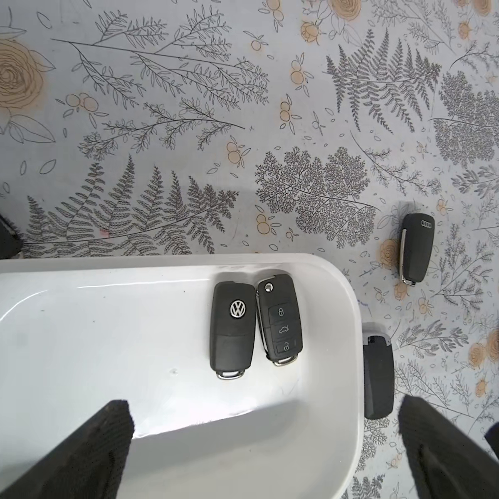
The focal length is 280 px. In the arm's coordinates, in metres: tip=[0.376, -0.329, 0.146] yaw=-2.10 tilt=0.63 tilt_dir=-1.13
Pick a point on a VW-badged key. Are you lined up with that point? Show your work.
VW-badged key: pixel (233, 330)
Going straight down, the gripper lands at: (196, 327)
Gap right in the picture ≈ 0.025 m
Gap up in the picture ≈ -0.001 m
Picture right, in the arm's axes = (cos(yaw), sin(yaw)) = (cos(-2.10), sin(-2.10)) = (-0.505, -0.863)
Picture up, in the arm's axes = (-sin(yaw), cos(yaw)) = (0.863, -0.505)
Move = gap right × picture right + gap up × picture up = 0.025 × (-0.505, -0.863) + (-0.001) × (0.863, -0.505) = (-0.013, -0.021) m
Goal = tip + move = (0.376, -0.329) + (-0.013, -0.021) = (0.363, -0.350) m
Distance to move = √((-0.013)² + (-0.021)²) = 0.025 m
Lined up (within 0.02 m)? 0.025 ≥ 0.02, so no
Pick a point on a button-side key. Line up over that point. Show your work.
Button-side key: pixel (279, 322)
Going straight down, the gripper lands at: (196, 327)
Gap right in the picture ≈ 0.063 m
Gap up in the picture ≈ 0.002 m
Picture right, in the arm's axes = (cos(yaw), sin(yaw)) = (cos(-2.10), sin(-2.10)) = (-0.505, -0.863)
Picture up, in the arm's axes = (-sin(yaw), cos(yaw)) = (0.863, -0.505)
Move = gap right × picture right + gap up × picture up = 0.063 × (-0.505, -0.863) + 0.002 × (0.863, -0.505) = (-0.030, -0.055) m
Goal = tip + move = (0.376, -0.329) + (-0.030, -0.055) = (0.346, -0.384) m
Distance to move = √((-0.030)² + (-0.055)²) = 0.063 m
Lined up to begin with (within 0.02 m)? 0.063 ≥ 0.02, so no
